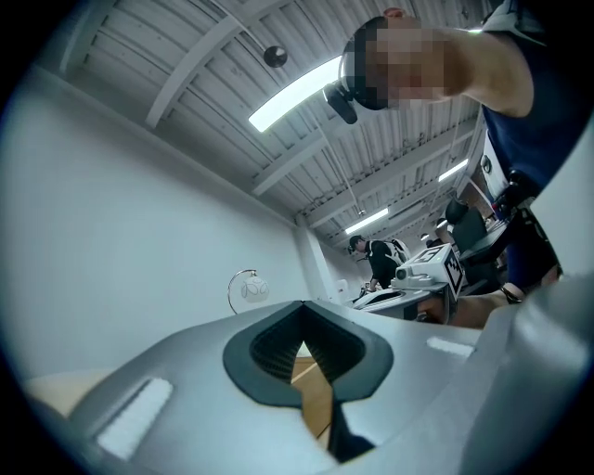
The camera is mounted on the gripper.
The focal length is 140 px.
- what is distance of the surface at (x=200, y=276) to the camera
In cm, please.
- About 108 cm
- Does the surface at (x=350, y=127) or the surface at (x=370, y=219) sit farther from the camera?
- The surface at (x=370, y=219)
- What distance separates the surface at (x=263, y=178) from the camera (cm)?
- About 214 cm
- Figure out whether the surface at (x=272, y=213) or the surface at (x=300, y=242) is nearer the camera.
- The surface at (x=272, y=213)
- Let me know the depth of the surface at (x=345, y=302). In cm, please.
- About 262 cm
